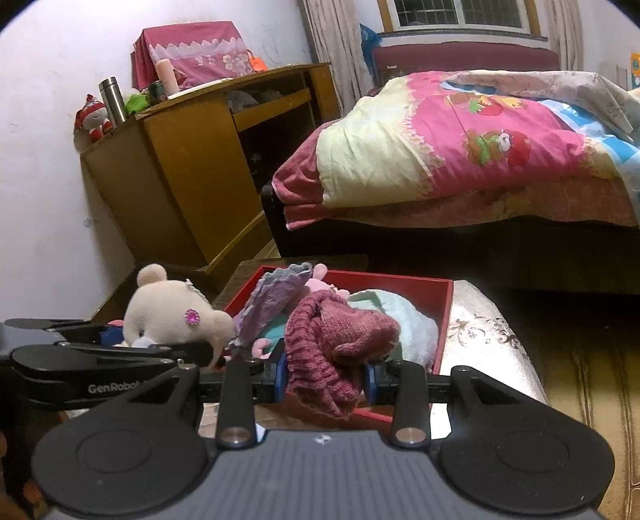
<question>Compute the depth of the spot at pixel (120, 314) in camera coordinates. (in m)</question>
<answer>Roughly 0.987 m.</answer>
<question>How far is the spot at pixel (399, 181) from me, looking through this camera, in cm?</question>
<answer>Roughly 41.7 cm.</answer>
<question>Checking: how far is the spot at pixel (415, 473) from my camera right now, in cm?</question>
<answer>Roughly 4.5 cm.</answer>
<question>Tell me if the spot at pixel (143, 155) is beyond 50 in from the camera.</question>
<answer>No.</answer>
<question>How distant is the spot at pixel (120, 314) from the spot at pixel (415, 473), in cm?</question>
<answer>Roughly 125.7 cm.</answer>
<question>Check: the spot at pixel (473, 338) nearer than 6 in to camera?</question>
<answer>No.</answer>
